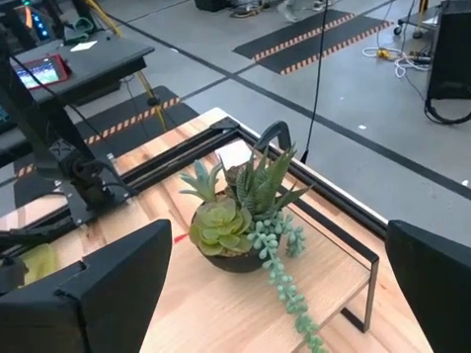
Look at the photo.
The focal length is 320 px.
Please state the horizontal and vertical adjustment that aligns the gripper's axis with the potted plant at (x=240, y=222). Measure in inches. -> Move the gripper 0.9 inches to the left and 4.0 inches down.
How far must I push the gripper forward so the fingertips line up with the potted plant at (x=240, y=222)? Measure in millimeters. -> Looks like 192 millimeters.
